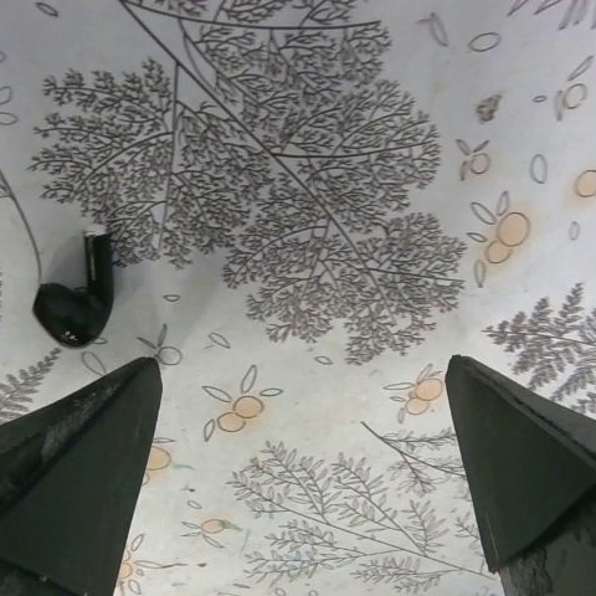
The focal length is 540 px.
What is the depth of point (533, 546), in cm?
9.4
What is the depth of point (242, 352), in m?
0.158
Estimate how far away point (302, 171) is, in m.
0.133
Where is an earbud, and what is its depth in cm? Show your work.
Pixel: (71, 311)
Edges: (50, 333), (111, 261)
Span in pixels = √((111 - 50)² + (333 - 261)²) = 94 px
Real span ≈ 2.5 cm
Distance from the camera = focal length × real span / span in pixels = 540 × 2.5 / 94 = 14.4 cm
